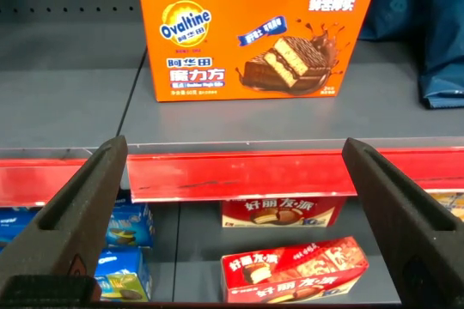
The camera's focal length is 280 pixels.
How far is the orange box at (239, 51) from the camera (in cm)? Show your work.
Actual size ≈ 16.8 cm
Endpoints: (148, 51), (352, 51)
Size in pixels = 352 - 148 = 204 px
Distance from the camera = focal length · actual size / size in pixels = 280 · 16.8 / 204 = 23.1 cm
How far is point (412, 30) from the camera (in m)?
0.326
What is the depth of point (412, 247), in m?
0.078
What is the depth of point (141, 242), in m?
0.557
